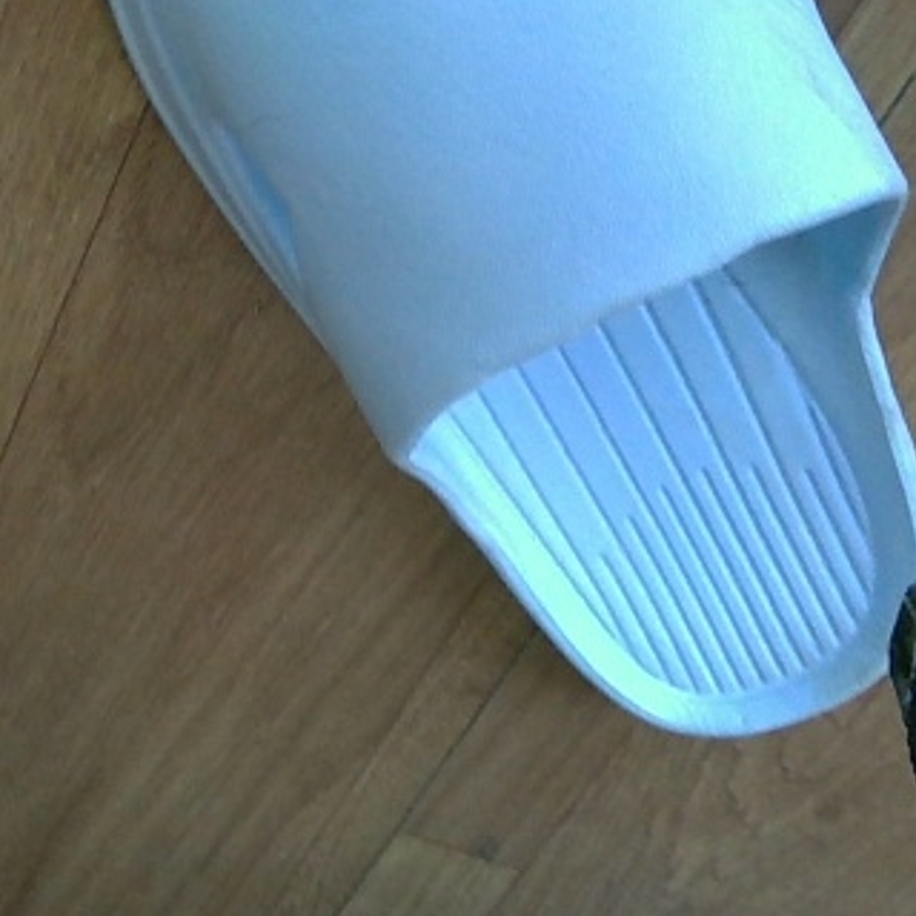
how far is the pale blue slide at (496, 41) in front of gripper along the direction its pointing
(in inches) Roughly is fine. -> 3 inches
Figure out whether the pale blue slide lies left or right of the hand. -> Right
Which way in the onboard image, up or down, gets the tool pointing at the pale blue slide? -> Up
